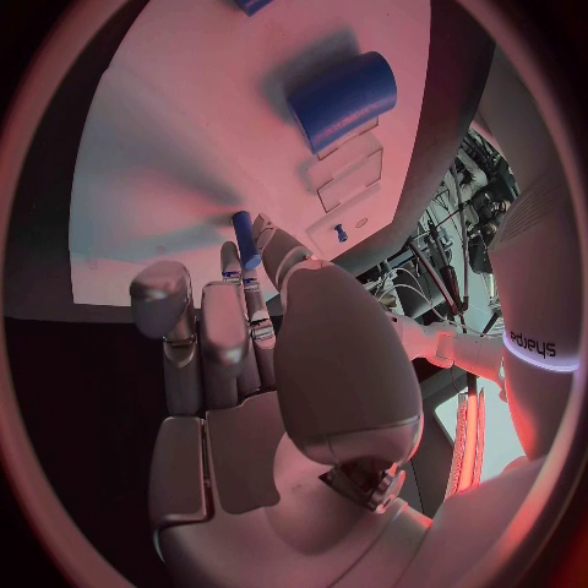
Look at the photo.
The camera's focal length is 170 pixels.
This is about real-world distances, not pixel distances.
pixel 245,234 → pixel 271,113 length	7.3 centimetres
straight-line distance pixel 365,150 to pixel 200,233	15.3 centimetres
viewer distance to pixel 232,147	8.9 centimetres
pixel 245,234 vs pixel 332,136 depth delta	4.7 centimetres
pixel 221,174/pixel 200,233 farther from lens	Pixel 200,233
